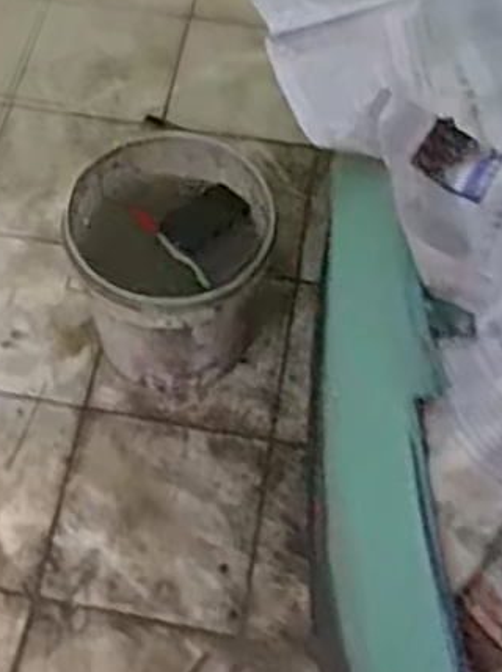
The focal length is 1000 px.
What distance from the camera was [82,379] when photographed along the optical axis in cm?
169.3

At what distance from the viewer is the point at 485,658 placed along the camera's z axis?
73.1 cm

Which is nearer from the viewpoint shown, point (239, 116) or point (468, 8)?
point (468, 8)

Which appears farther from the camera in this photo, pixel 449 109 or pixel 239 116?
pixel 239 116

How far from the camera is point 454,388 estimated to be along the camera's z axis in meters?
0.746

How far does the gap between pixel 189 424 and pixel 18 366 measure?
1.046 feet

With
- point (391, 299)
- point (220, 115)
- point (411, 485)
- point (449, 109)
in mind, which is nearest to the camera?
point (411, 485)

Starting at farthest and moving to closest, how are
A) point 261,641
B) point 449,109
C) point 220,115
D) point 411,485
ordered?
1. point 220,115
2. point 261,641
3. point 449,109
4. point 411,485

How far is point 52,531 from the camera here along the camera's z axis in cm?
154.2

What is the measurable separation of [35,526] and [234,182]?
0.615 metres

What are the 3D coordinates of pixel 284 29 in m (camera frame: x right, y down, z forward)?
(0.028, -0.252, 0.811)

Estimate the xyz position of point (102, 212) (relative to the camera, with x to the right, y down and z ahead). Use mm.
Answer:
(-238, -198, 1588)

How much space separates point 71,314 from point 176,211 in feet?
0.961

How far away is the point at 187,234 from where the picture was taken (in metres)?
1.580

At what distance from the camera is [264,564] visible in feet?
5.054

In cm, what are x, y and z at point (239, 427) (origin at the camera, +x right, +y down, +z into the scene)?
(-2.0, 14.8, 165.2)

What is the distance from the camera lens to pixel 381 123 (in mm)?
713

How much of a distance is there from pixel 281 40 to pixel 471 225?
214mm

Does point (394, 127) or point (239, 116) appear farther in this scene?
point (239, 116)

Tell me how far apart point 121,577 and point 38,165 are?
2.727 feet

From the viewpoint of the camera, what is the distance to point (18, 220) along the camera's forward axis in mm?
1851

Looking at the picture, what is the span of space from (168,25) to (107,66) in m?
0.195

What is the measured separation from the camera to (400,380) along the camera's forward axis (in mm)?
715
